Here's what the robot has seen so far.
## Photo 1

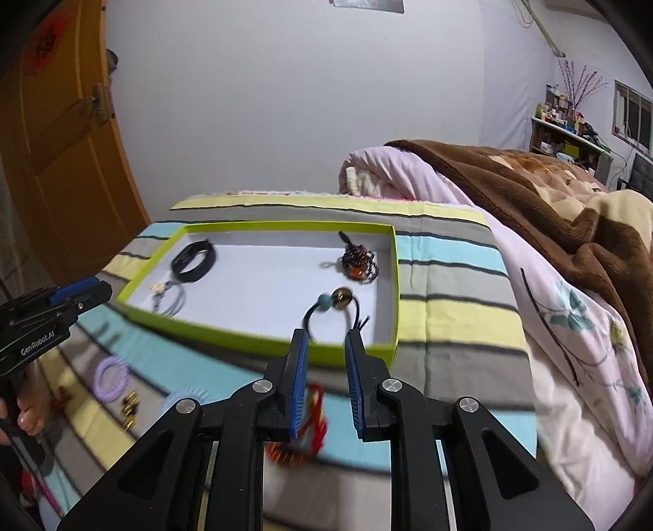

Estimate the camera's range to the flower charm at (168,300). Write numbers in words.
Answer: twenty-four centimetres
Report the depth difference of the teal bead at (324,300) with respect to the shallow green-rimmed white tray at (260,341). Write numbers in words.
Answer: five centimetres
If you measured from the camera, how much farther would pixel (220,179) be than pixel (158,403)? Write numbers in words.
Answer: one hundred two centimetres
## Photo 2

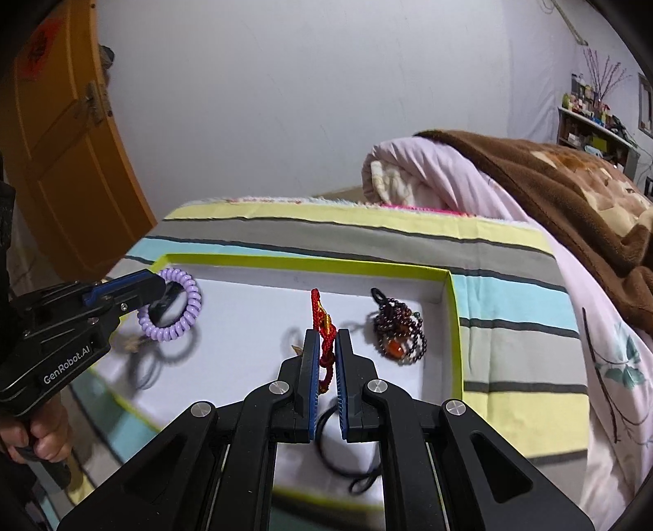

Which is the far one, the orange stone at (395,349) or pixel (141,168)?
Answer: pixel (141,168)
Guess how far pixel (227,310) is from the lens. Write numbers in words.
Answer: twenty centimetres
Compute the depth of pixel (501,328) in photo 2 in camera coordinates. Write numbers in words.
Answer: fifteen centimetres
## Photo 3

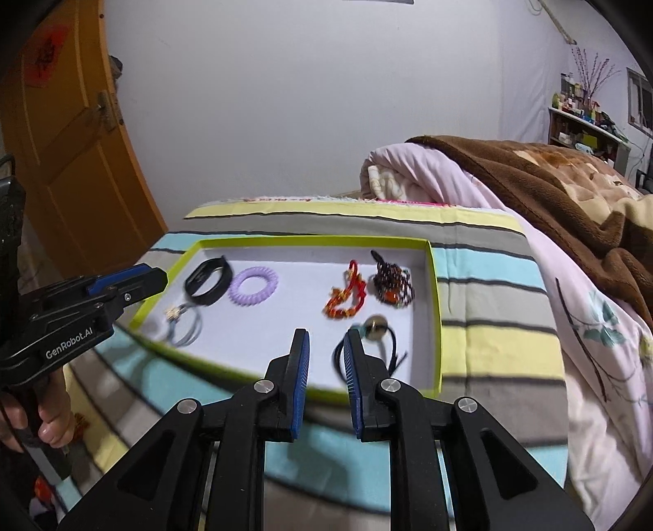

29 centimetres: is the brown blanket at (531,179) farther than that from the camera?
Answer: yep
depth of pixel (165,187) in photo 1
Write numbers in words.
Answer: one hundred ten centimetres
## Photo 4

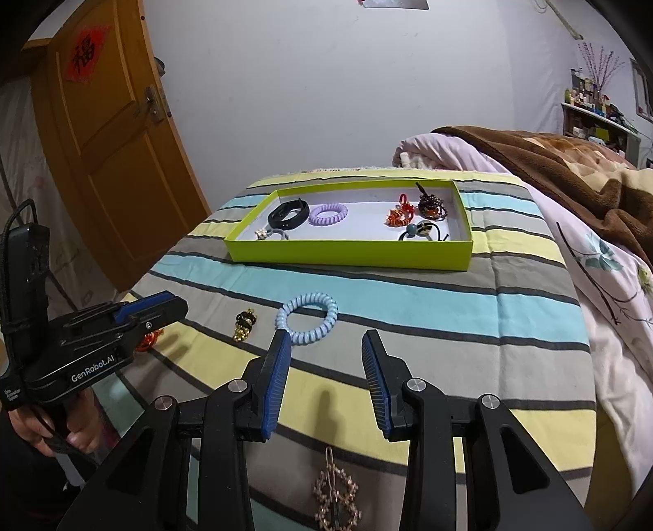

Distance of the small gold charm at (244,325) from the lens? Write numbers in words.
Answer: twenty-two centimetres
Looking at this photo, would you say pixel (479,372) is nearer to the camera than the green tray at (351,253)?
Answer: yep
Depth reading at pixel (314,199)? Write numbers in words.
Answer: thirty-eight centimetres
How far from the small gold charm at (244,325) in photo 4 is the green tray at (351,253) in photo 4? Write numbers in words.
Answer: twelve centimetres
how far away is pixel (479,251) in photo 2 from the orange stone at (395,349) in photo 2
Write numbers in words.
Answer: fourteen centimetres
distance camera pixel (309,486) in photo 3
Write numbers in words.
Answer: eleven centimetres
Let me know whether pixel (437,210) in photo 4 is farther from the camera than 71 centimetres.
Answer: nope
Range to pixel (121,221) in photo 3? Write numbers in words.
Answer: eighty-four centimetres
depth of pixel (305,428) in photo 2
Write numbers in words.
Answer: six centimetres
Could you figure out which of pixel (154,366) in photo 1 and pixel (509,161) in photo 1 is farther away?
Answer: pixel (509,161) in photo 1
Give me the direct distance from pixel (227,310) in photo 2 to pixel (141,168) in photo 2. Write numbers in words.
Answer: one hundred twenty-eight centimetres
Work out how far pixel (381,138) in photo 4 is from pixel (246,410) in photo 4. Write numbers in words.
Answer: one hundred forty-three centimetres
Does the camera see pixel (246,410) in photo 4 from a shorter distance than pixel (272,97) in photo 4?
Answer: yep
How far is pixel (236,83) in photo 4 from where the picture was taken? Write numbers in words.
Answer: ninety-nine centimetres
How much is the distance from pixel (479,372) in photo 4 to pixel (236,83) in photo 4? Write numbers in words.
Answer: one hundred forty-three centimetres
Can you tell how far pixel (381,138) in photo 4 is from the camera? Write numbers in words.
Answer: one hundred twenty-five centimetres
